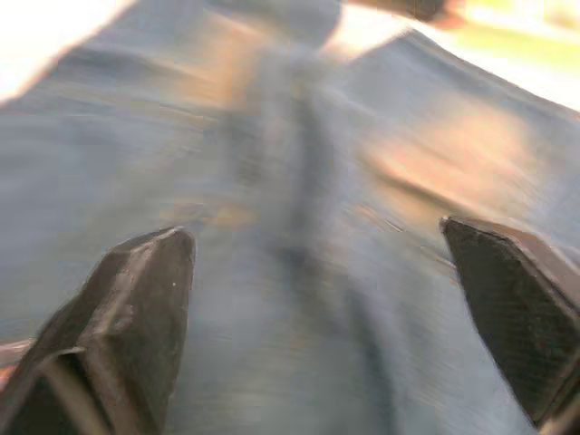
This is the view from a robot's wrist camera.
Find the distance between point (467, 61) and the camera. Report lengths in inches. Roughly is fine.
Roughly 15 in
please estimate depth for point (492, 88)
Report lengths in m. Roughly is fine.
Roughly 0.34 m
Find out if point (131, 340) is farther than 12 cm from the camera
No
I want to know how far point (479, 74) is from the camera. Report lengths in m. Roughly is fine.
Roughly 0.36 m
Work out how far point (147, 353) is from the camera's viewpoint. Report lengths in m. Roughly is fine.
Roughly 0.07 m
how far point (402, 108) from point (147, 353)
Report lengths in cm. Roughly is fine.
Roughly 29 cm
